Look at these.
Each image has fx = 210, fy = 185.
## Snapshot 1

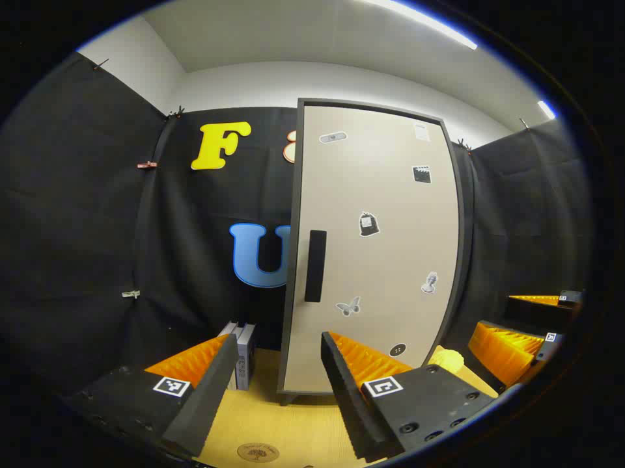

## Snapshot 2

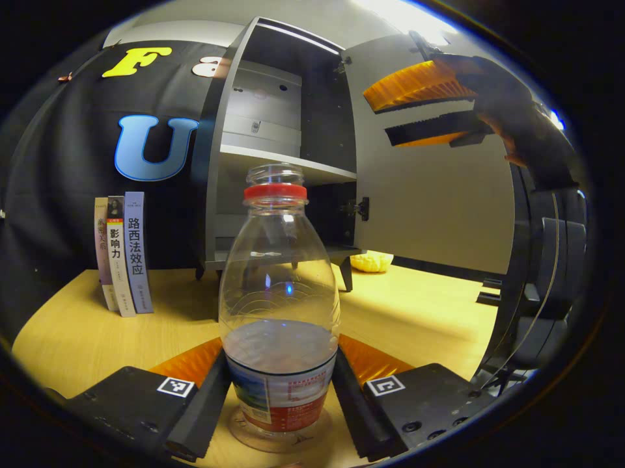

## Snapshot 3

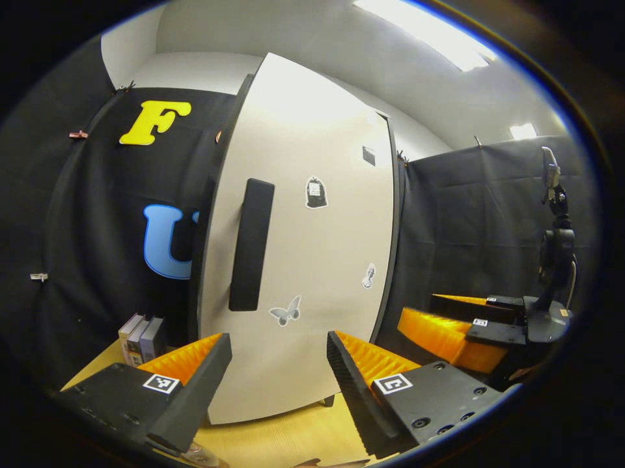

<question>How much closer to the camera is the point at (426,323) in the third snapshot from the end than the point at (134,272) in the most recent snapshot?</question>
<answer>16.2 cm</answer>
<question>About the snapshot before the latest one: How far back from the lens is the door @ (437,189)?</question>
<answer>34.5 cm</answer>
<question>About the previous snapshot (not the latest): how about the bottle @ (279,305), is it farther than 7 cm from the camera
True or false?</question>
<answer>true</answer>
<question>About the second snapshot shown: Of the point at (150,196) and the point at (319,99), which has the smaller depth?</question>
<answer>the point at (150,196)</answer>
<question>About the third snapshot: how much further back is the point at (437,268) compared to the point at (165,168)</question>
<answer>55.7 cm</answer>
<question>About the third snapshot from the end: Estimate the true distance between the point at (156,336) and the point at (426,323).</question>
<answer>118.1 cm</answer>
